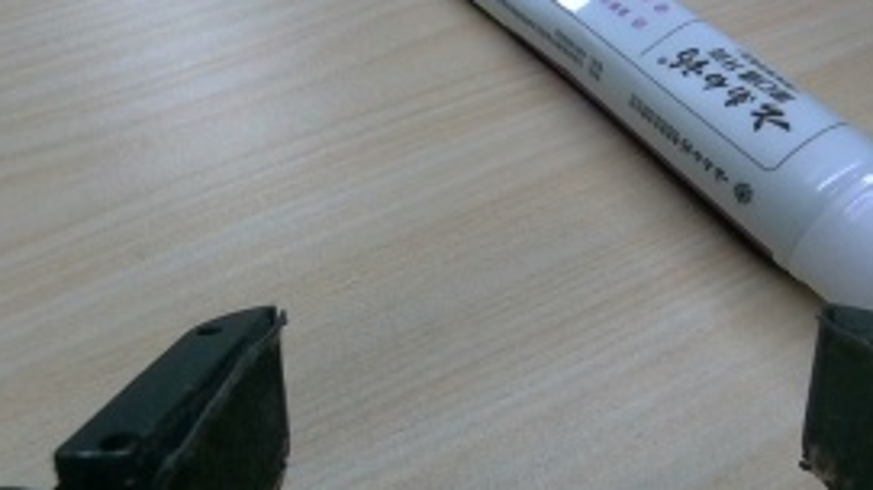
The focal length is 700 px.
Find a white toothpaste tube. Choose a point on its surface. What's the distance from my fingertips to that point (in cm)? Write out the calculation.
Where the fingertips would meet: at (552, 340), depth ≈ 11.4 cm
White toothpaste tube: at (794, 172), depth ≈ 13.9 cm
Forward = object depth − fingertip depth = 13.9 − 11.4 = 2.5 cm
Right of the fingertips ≈ 5.0 cm
Down from the fingertips ≈ -3.2 cm
Total distance = √(forward² + right² + down²) = √(2.5² + 5.0² + (-3.2)²) = 6.4 cm
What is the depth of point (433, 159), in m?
0.175
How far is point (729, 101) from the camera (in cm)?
14.9
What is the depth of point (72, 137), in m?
0.179
